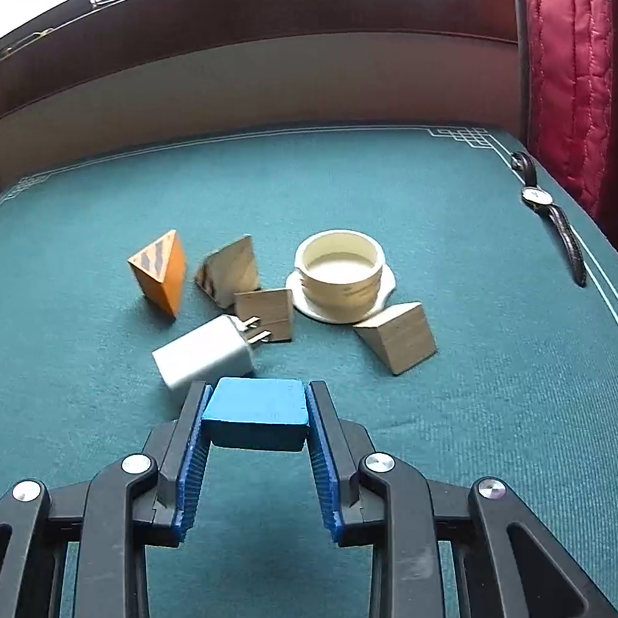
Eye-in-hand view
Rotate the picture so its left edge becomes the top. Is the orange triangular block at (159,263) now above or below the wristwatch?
above

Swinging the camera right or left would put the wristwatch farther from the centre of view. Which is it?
left

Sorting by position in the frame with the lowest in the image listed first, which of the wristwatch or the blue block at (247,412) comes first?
the blue block

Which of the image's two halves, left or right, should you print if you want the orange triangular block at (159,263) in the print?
left

